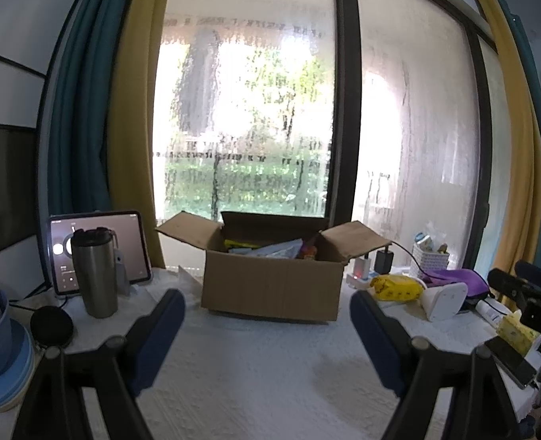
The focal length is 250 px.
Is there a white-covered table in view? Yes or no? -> yes
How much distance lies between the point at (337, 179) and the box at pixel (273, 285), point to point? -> 42.4 centimetres
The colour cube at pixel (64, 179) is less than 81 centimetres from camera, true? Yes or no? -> no colour cube visible
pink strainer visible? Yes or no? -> no
